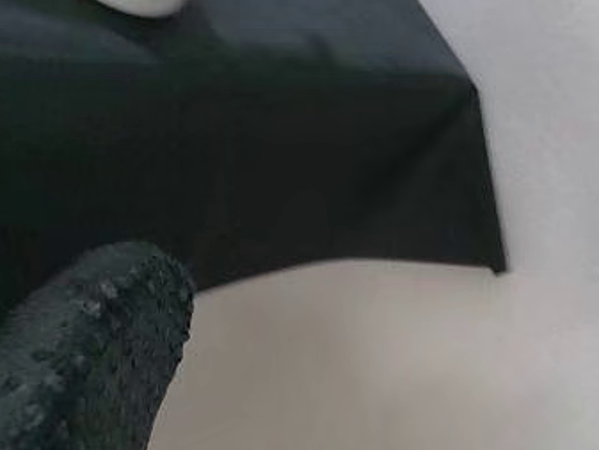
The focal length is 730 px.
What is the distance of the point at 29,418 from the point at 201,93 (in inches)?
9.39

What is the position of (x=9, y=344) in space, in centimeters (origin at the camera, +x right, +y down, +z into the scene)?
(-2.8, 1.1, 7.2)

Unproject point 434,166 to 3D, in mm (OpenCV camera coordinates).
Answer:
(84, -37, 444)

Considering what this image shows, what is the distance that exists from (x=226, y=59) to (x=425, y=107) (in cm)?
15.8

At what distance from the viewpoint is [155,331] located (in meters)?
0.089

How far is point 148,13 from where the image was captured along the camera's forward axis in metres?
0.286

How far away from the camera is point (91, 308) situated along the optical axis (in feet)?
0.252

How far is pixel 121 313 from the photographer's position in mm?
79

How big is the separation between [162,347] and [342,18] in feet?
1.129

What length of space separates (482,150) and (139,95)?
260 millimetres

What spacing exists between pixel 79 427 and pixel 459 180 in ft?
1.344

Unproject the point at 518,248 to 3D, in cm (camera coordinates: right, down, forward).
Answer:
(14.7, 1.6, 47.9)

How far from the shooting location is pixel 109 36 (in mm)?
260

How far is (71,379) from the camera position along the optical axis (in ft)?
0.223

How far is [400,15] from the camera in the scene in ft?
1.517

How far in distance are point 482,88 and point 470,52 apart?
0.087ft

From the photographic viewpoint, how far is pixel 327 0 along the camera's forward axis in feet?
1.355

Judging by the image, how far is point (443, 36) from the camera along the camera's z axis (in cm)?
49.5
